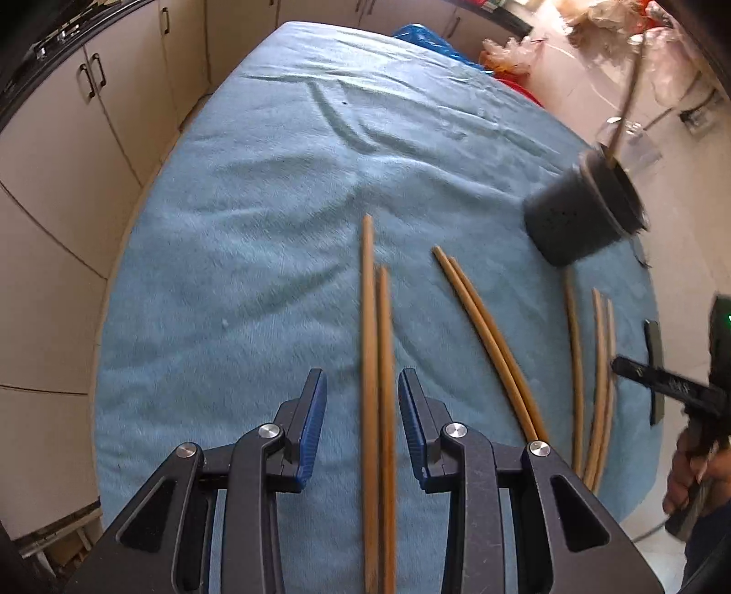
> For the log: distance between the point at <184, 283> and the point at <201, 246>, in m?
0.023 m.
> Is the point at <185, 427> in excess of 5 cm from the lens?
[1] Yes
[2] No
[1] Yes
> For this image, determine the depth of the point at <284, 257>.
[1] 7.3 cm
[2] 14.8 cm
[2] 14.8 cm
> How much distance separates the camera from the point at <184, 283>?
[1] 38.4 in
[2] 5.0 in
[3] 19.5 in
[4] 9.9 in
[2] 5.0 in
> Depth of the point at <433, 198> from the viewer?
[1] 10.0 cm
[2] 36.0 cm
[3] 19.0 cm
[3] 19.0 cm
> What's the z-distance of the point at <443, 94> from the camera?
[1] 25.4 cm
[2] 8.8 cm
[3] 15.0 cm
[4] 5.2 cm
[1] 25.4 cm
